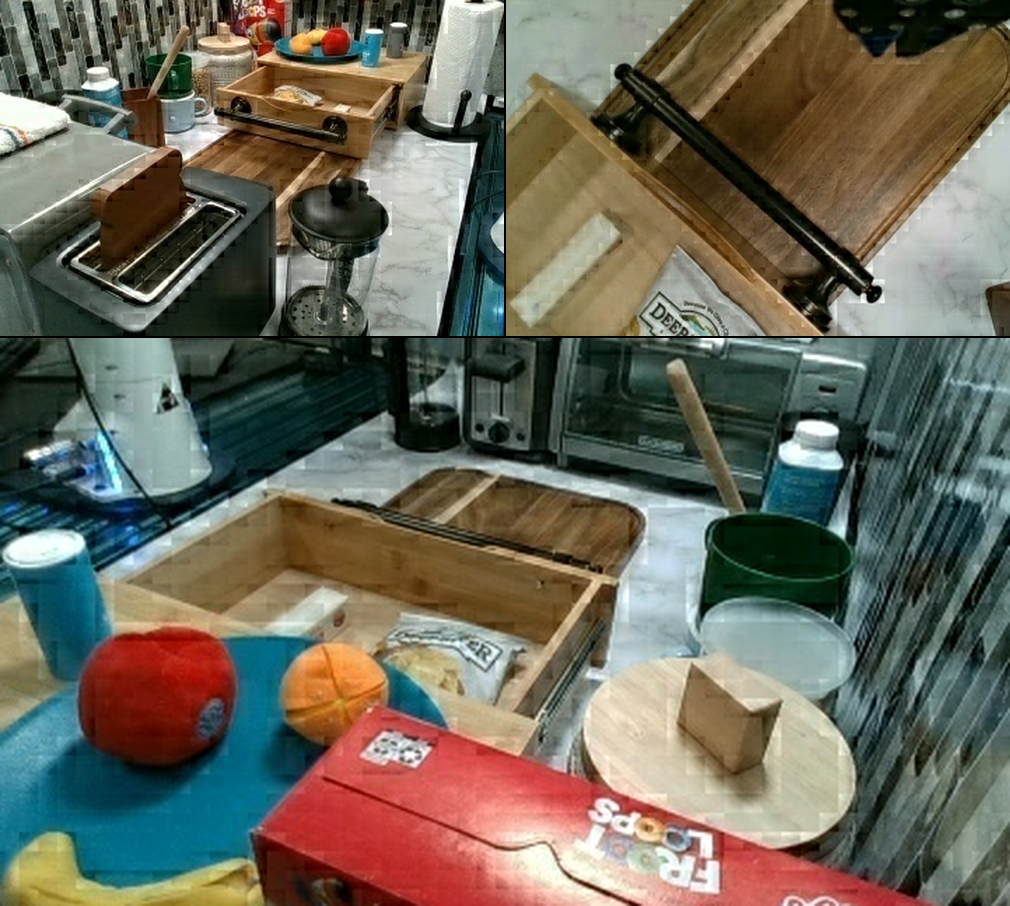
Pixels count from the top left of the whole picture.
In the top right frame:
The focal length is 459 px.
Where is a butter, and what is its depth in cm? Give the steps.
Position in the image: (566, 266)
Edges: (520, 314), (611, 223)
Size in pixels = √((611 - 520)² + (314 - 223)²) = 129 px
True size ≈ 11.7 cm
Distance = focal length · true size / size in pixels = 459 · 11.7 / 129 = 41.6 cm
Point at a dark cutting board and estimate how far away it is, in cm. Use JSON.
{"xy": [852, 120], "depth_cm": 46.4}
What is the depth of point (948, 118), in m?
0.457
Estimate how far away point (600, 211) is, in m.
0.457
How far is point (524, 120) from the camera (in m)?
0.392
